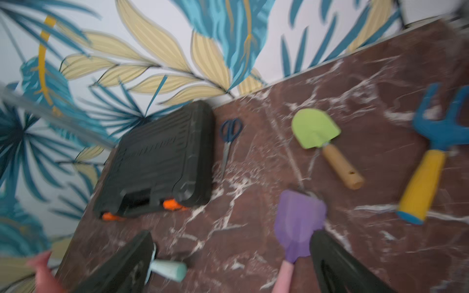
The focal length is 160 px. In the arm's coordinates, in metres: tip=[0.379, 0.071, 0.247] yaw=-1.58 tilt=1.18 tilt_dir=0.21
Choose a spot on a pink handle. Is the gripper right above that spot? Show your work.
Pink handle: pixel (284, 279)
Where the gripper would land: (299, 266)
Gap right in the picture ≈ -0.025 m
Gap up in the picture ≈ -0.015 m
Picture right, in the arm's axes = (cos(yaw), sin(yaw)) = (cos(-1.58), sin(-1.58)) = (-0.009, -1.000)
Picture up, in the arm's axes = (-sin(yaw), cos(yaw)) = (1.000, -0.009)
Move = gap right × picture right + gap up × picture up = -0.025 × (-0.009, -1.000) + (-0.015) × (1.000, -0.009) = (-0.015, 0.025) m
Goal = tip + move = (0.379, 0.071) + (-0.015, 0.025) = (0.364, 0.096) m
Length of the move = √((-0.015)² + 0.025²) = 0.029 m
Lined up (within 0.02 m)? 0.029 ≥ 0.02, so no
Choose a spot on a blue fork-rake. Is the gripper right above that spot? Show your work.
Blue fork-rake: pixel (422, 195)
Where the gripper would land: (299, 266)
Gap right in the picture ≈ 0.175 m
Gap up in the picture ≈ 0.067 m
Picture right, in the arm's axes = (cos(yaw), sin(yaw)) = (cos(-1.58), sin(-1.58)) = (-0.009, -1.000)
Picture up, in the arm's axes = (-sin(yaw), cos(yaw)) = (1.000, -0.009)
Move = gap right × picture right + gap up × picture up = 0.175 × (-0.009, -1.000) + 0.067 × (1.000, -0.009) = (0.065, -0.176) m
Goal = tip + move = (0.379, 0.071) + (0.065, -0.176) = (0.444, -0.105) m
Length of the move = √(0.065² + (-0.176)²) = 0.188 m
Lined up (within 0.02 m)? 0.188 ≥ 0.02, so no
